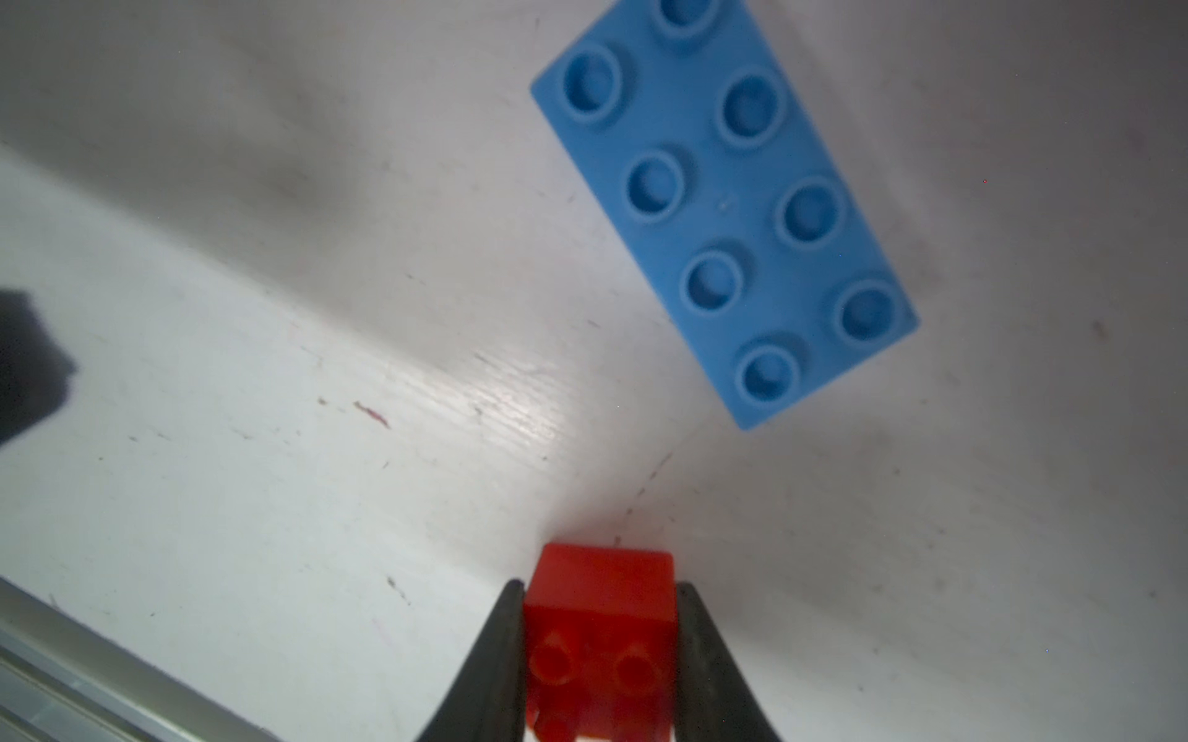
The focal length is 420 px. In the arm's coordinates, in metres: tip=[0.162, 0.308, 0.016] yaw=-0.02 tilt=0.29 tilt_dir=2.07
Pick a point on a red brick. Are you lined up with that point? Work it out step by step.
Red brick: at (601, 642)
Spot straight below the gripper: (596, 606)
Offset right in the image: about 0.003 m
Offset up in the image: about 0.002 m
Image right, in the arm's axes = (cos(yaw), sin(yaw)) = (cos(-0.02), sin(-0.02)) = (1.000, -0.020)
Image up, in the arm's axes = (-sin(yaw), cos(yaw)) = (0.020, 1.000)
Move = offset right * image right + offset up * image up = 0.003 * (1.000, -0.020) + 0.002 * (0.020, 1.000) = (0.003, 0.002) m
Goal = tip + move = (0.162, 0.308) + (0.003, 0.002) = (0.165, 0.310) m
Distance to move = sqrt(0.003^2 + 0.002^2) = 0.004 m
Lined up (within 0.02 m)? 0.004 < 0.02, so yes
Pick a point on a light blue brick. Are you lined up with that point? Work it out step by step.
Light blue brick: at (726, 206)
Spot straight below the gripper: (596, 606)
Offset right in the image: about 0.021 m
Offset up in the image: about 0.078 m
Image right, in the arm's axes = (cos(yaw), sin(yaw)) = (cos(-0.02), sin(-0.02)) = (1.000, -0.020)
Image up, in the arm's axes = (-sin(yaw), cos(yaw)) = (0.020, 1.000)
Move = offset right * image right + offset up * image up = 0.021 * (1.000, -0.020) + 0.078 * (0.020, 1.000) = (0.023, 0.078) m
Goal = tip + move = (0.162, 0.308) + (0.023, 0.078) = (0.185, 0.386) m
Distance to move = sqrt(0.023^2 + 0.078^2) = 0.081 m
Lined up (within 0.02 m)? 0.081 >= 0.02, so no
